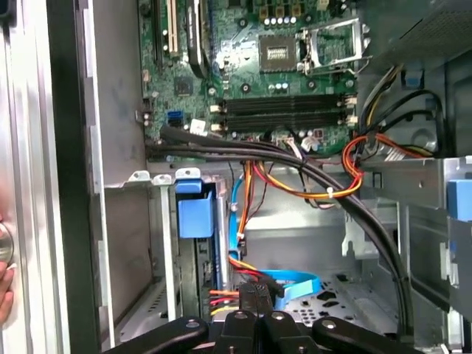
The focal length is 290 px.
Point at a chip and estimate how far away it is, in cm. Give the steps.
Location: (277, 49)
Edge pixels: (259, 53), (296, 53)
Size in the image = 296 − 259 = 37 px
Actual size ≈ 4.1 cm
Distance = focal length × actual size / size in the image = 290 × 4.1 / 37 = 32.1 cm
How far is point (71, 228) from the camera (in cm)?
18.7
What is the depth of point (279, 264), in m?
0.357
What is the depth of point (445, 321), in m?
0.197
